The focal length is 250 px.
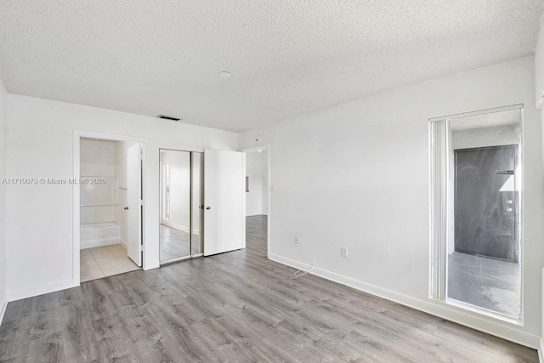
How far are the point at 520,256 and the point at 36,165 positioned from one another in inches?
213

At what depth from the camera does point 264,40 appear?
195 centimetres

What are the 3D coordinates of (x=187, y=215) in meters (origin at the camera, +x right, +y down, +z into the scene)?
(-1.76, 0.71, 5.24)

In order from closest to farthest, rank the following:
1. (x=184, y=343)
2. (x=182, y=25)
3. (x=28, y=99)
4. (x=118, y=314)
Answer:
1. (x=182, y=25)
2. (x=184, y=343)
3. (x=118, y=314)
4. (x=28, y=99)

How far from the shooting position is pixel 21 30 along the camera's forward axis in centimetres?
180

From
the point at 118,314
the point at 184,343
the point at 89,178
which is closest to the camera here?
the point at 184,343

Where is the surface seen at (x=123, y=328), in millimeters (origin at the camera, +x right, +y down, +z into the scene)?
(-1438, 1425, 2445)

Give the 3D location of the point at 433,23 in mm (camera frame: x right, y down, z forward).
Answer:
(1126, -1100, 1755)

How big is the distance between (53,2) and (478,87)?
3.46 meters

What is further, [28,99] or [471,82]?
[28,99]

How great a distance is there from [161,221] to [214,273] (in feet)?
5.51

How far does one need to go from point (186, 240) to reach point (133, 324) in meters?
2.85

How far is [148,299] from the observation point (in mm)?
3051

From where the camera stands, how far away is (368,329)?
243 centimetres

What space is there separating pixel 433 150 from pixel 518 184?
2.54 feet

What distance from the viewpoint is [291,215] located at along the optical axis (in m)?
4.30

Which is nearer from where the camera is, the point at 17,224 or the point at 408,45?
the point at 408,45

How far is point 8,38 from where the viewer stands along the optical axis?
74.7 inches

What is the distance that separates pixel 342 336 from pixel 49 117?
4.34m

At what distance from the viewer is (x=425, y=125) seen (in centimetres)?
277

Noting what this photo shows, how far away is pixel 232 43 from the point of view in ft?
6.53

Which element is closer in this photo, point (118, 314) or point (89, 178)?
point (118, 314)

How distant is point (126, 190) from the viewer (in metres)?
5.45
